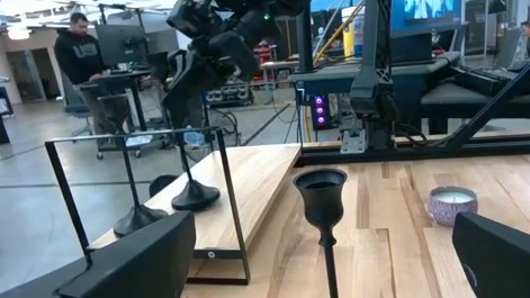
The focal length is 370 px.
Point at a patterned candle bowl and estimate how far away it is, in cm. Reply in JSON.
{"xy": [454, 199], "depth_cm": 56.9}
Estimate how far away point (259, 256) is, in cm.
52.1
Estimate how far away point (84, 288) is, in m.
0.061
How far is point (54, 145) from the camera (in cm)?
45.4
